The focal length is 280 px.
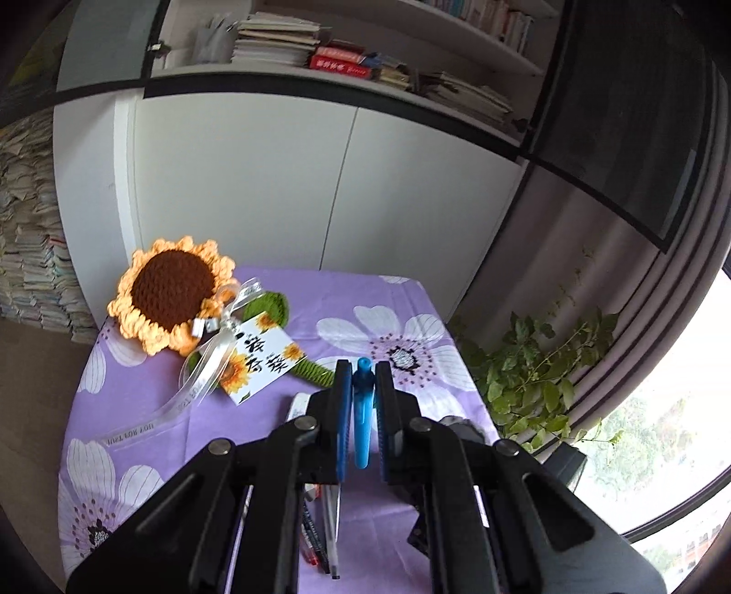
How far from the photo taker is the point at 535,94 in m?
0.551

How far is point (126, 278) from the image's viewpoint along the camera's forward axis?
29.8 centimetres

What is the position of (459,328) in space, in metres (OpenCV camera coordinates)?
(0.259, 0.082, 0.753)

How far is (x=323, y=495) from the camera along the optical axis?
0.234m

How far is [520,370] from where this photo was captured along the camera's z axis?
58.7 centimetres

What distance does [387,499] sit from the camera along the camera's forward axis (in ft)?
0.808

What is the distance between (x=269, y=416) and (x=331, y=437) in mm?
256

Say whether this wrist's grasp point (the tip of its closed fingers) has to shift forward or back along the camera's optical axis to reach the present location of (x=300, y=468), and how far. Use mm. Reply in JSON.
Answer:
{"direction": "back", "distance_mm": 64}

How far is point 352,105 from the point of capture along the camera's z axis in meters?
0.513

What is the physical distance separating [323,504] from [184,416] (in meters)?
0.182

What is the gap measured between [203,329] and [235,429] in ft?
0.427

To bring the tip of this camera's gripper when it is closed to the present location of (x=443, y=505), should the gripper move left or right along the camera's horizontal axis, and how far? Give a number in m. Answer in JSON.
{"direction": "right", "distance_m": 0.017}

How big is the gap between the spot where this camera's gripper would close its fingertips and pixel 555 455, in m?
0.159

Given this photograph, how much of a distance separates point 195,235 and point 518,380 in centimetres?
87.7

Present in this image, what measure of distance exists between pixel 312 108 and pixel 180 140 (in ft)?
0.991

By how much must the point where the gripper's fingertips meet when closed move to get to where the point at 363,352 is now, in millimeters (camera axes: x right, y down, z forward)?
(-4, 44, 275)

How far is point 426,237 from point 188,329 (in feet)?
2.195

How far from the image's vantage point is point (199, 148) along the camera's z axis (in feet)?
1.538

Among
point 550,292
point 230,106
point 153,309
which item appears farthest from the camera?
point 550,292

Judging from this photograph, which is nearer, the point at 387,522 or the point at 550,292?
the point at 387,522

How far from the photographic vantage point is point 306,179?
0.596 m

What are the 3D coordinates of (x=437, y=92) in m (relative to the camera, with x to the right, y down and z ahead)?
(0.198, -0.579, 0.616)

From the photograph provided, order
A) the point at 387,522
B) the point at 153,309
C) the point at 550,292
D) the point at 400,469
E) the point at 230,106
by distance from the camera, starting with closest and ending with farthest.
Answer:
the point at 400,469, the point at 387,522, the point at 153,309, the point at 230,106, the point at 550,292

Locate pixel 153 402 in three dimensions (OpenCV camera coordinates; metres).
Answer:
(-0.255, 0.123, 0.245)

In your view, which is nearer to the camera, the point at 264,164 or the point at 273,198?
the point at 264,164

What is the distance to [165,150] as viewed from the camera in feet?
1.446

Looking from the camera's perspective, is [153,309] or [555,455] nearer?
[555,455]
